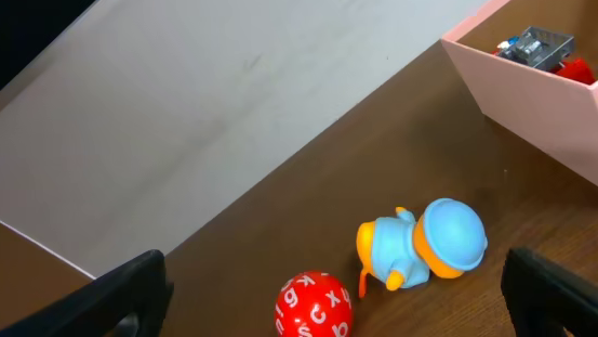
- With pixel rows counted downward from the top edge, which has the larger row number, the red ball at column 313, row 313 or the blue-orange duck toy at column 407, row 246?
= the red ball
- If a detector's box slid from the red ball at column 313, row 313 onto the blue-orange duck toy at column 407, row 246 by mistake, did it slide left or right?
= right
- If the red ball at column 313, row 313's image x-coordinate (increasing rightward) were mistakenly reported using the blue-orange duck toy at column 407, row 246's, would the value be too small or too large?
= too large
